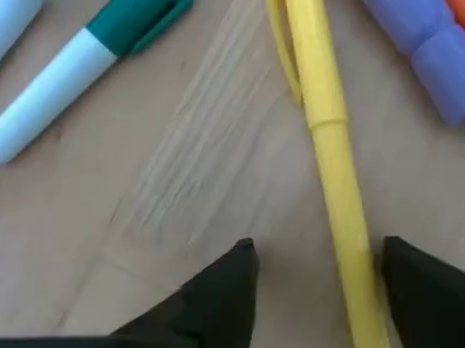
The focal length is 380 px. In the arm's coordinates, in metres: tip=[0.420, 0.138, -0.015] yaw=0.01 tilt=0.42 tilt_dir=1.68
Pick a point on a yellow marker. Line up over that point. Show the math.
Yellow marker: at (335, 161)
Spot straight below the gripper: (315, 252)
Gap right in the image: about 0.005 m
Gap up in the image: about 0.025 m
Image right, in the arm's axes = (cos(yaw), sin(yaw)) = (cos(0.01), sin(0.01)) = (1.000, 0.010)
Image up, in the arm's axes = (-sin(yaw), cos(yaw)) = (-0.010, 1.000)
Move = gap right * image right + gap up * image up = 0.005 * (1.000, 0.010) + 0.025 * (-0.010, 1.000) = (0.005, 0.025) m
Goal = tip + move = (0.420, 0.138) + (0.005, 0.025) = (0.425, 0.163) m
Length of the move = sqrt(0.005^2 + 0.025^2) = 0.025 m
Lined up before the move (within 0.02 m)? 0.025 >= 0.02, so no
